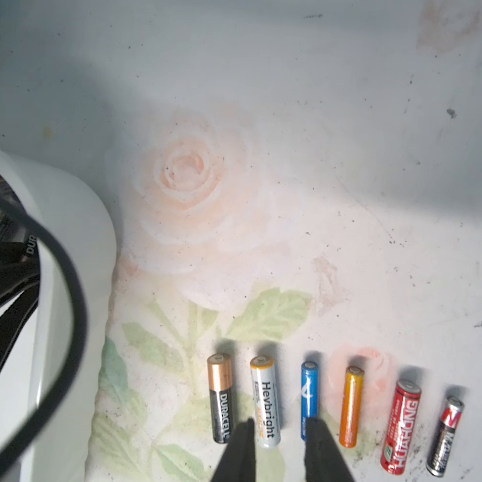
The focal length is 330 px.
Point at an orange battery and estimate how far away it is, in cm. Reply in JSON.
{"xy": [352, 373], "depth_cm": 18.3}
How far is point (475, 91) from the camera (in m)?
0.16
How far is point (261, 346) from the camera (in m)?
0.20
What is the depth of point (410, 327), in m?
0.18
